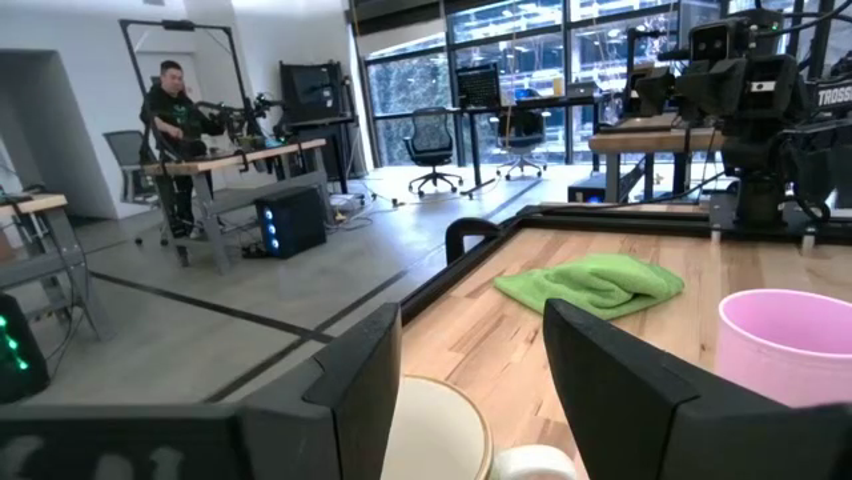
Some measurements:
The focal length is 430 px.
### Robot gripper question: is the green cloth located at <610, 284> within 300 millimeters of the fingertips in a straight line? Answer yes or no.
No.

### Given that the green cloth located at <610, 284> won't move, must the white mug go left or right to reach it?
Right.

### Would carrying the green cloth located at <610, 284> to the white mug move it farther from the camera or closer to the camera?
Closer.

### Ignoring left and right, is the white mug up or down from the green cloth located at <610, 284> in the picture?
Down.

